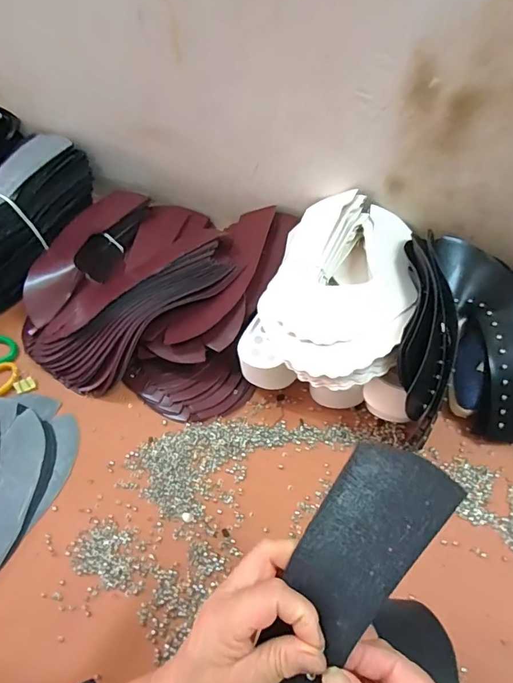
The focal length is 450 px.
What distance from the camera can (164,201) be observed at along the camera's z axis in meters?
0.735

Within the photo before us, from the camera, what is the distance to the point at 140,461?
0.535m

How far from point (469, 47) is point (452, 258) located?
0.213 metres

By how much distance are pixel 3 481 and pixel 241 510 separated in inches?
11.31

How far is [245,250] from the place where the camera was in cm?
65.0

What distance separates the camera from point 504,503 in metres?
0.495

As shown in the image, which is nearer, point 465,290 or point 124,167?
point 465,290

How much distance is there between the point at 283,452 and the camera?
53.9 cm

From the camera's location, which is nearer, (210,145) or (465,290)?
(465,290)

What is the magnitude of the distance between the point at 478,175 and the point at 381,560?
47.8 cm

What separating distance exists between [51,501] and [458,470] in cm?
48.3

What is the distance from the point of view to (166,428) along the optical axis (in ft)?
1.824

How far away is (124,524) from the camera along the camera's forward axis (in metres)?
0.495

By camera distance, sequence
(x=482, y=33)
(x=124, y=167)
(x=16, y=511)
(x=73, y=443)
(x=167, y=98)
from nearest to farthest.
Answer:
(x=482, y=33), (x=16, y=511), (x=73, y=443), (x=167, y=98), (x=124, y=167)

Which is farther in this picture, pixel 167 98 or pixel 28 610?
pixel 167 98

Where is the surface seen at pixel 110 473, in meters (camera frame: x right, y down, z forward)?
(-0.178, 0.164, 0.530)

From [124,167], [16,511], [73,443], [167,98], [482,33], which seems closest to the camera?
[482,33]

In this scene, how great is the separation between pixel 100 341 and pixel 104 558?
10.06 inches

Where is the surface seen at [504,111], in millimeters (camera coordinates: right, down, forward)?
(253, -232, 489)

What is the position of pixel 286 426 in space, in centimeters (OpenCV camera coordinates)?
(3.8, 11.0, 55.4)

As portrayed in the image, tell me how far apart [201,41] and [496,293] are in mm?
441

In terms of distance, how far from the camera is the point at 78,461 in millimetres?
540

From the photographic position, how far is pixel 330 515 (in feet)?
0.878
